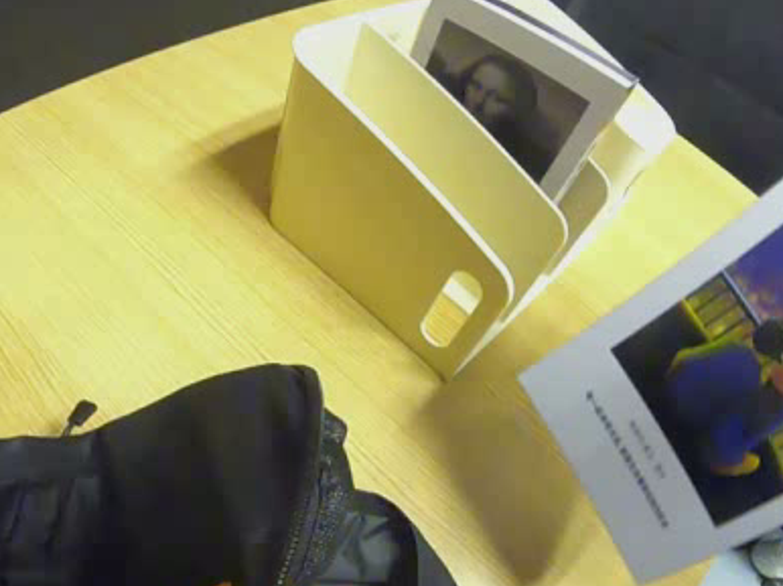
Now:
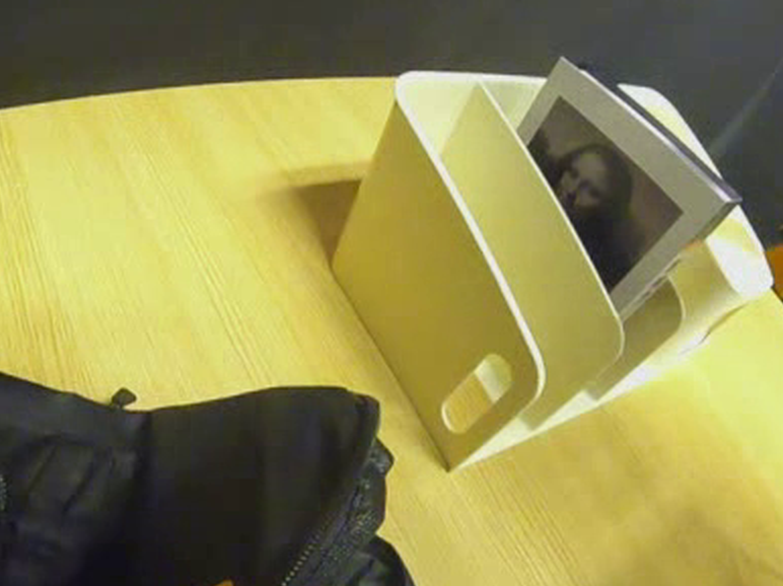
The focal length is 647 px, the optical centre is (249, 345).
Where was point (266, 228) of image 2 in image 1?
[199, 204]
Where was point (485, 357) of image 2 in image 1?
[450, 275]
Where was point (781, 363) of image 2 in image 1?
[698, 194]
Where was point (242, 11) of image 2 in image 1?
[99, 1]
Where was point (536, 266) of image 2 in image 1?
[469, 179]
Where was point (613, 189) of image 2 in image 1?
[518, 93]
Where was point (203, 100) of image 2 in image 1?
[85, 96]
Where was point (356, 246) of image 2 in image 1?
[289, 198]
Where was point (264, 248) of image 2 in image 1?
[205, 224]
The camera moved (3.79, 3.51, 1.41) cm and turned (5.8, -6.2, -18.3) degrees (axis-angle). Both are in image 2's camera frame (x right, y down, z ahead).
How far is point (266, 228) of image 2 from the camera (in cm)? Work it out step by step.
Same point in image 1: (199, 204)
Lens distortion: too large to triangulate
Depth by eye ≈ 56.5 cm
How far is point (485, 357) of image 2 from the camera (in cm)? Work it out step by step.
Same point in image 1: (450, 275)
Lens distortion: too large to triangulate
Depth by eye ≈ 39.3 cm
